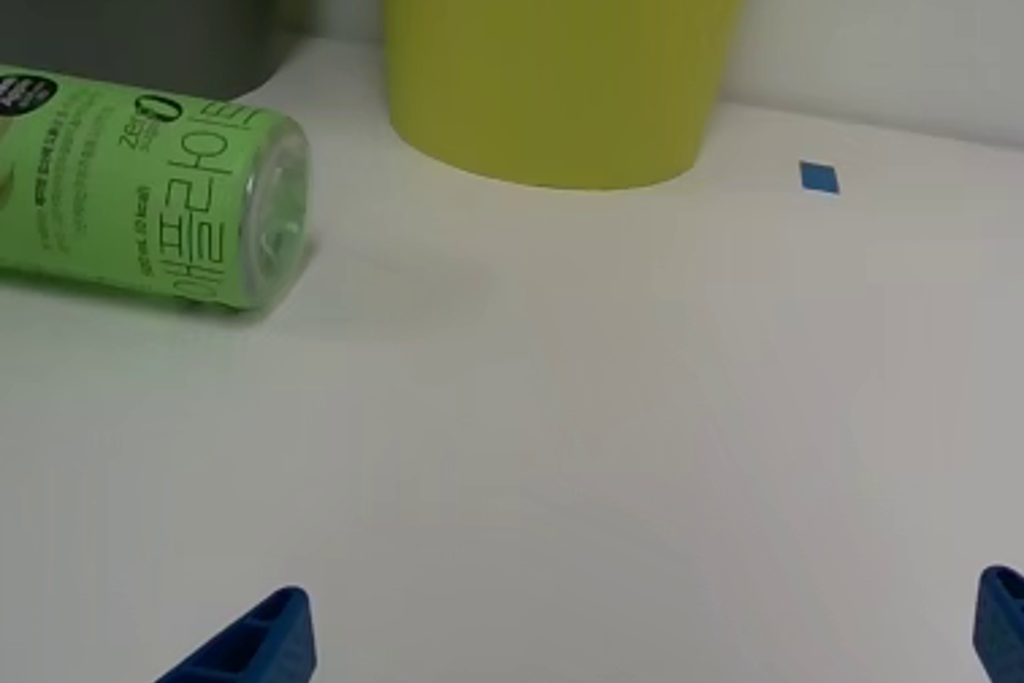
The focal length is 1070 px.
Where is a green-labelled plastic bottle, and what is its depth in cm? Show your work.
Location: (74, 180)
Opposite edges: (131, 288), (163, 93)
Span in the image = sqrt((163 - 131)^2 + (288 - 93)^2) = 198 px
True span ≈ 6.1 cm
Depth = focal length * true span / span in the image = 1070 * 6.1 / 198 = 33.0 cm
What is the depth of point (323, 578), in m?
0.251
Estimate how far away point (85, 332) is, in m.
0.323
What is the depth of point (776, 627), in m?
0.262
